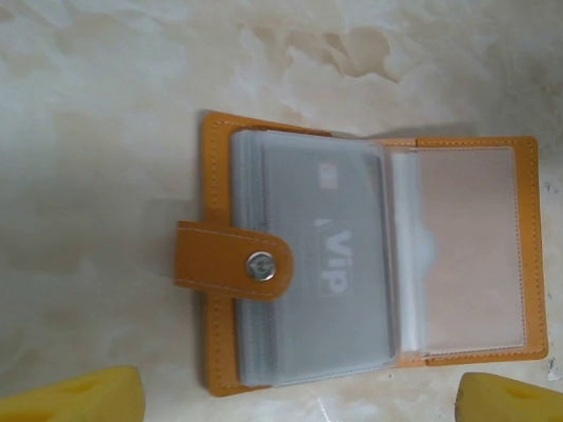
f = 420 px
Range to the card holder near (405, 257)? 7.1 inches
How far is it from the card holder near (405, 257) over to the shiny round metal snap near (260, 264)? 3.0 inches
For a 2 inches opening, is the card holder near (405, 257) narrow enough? no
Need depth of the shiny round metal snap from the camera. 5.2 inches
